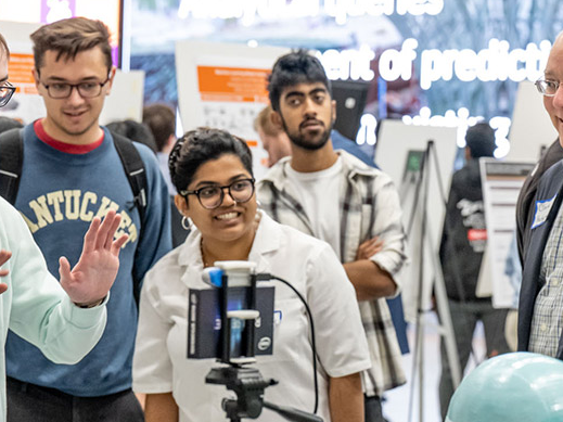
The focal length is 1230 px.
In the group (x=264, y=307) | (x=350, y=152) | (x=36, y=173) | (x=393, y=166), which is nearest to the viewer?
(x=264, y=307)

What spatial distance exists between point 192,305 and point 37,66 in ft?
4.40

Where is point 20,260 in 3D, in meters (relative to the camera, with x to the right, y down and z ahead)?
(-0.46, 0.09, 2.18)

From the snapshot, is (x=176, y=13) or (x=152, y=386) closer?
(x=152, y=386)

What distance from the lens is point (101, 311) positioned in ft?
6.89

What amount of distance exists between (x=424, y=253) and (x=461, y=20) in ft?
16.0

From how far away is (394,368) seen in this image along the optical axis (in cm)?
347

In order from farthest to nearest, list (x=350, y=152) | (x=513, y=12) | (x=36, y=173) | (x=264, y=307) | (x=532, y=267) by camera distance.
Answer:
(x=513, y=12) > (x=350, y=152) > (x=36, y=173) > (x=532, y=267) > (x=264, y=307)

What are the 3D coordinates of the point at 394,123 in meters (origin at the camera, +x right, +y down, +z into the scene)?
(0.51, -0.40, 5.58)

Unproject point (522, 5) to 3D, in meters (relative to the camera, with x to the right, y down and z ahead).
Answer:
(1.92, -1.63, 9.78)

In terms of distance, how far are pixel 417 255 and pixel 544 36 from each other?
15.8 feet

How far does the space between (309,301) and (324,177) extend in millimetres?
1012

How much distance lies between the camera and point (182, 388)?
250 cm

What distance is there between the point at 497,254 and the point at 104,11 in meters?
4.26

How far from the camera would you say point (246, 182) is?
249cm

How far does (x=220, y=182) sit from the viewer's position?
2.47 meters

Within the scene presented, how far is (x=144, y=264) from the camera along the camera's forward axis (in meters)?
3.16

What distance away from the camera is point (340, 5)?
10340mm

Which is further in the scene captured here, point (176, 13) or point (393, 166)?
point (176, 13)

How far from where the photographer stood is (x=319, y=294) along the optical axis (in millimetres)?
2548

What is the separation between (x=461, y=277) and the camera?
608 cm

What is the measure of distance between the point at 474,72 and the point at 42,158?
24.2 feet
